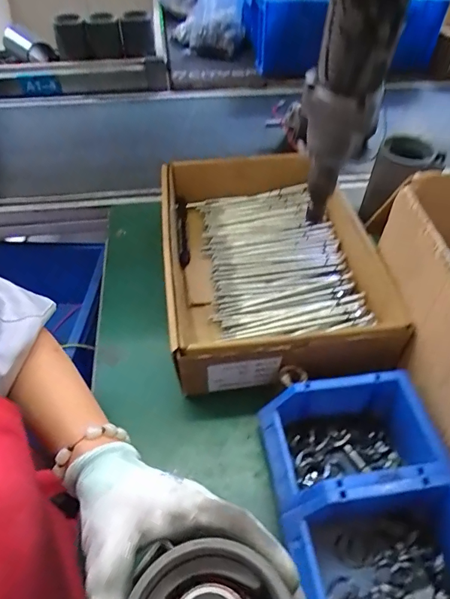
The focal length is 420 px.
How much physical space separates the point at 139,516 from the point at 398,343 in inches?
13.50

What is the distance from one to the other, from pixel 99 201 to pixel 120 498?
1.995 ft

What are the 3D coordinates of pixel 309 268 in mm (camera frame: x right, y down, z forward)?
(120, -45, 596)

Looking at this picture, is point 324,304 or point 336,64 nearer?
point 336,64

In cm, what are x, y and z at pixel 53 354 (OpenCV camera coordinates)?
(-15.5, 5.0, 37.9)

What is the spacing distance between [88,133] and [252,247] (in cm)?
64.6

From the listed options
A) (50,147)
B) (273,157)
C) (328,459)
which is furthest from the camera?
(50,147)

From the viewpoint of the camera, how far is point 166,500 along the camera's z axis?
0.259 metres

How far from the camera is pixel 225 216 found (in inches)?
26.59

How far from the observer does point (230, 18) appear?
3.837 ft

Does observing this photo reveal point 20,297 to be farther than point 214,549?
Yes

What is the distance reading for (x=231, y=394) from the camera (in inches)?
19.47

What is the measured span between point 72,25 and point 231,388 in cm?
104.2

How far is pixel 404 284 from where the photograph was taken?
47.3 cm

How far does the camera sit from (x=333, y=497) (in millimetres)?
358

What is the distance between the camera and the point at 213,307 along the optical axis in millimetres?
571

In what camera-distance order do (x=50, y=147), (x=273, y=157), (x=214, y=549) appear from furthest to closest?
(x=50, y=147), (x=273, y=157), (x=214, y=549)

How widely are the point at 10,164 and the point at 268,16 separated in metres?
0.727

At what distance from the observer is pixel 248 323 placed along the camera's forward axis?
1.770 feet

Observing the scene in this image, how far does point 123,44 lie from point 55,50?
18.6 centimetres

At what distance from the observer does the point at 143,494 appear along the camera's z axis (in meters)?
0.264

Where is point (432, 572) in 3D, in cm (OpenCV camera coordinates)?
(18.4, 24.2, 37.2)

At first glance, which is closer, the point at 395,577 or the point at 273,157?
the point at 395,577
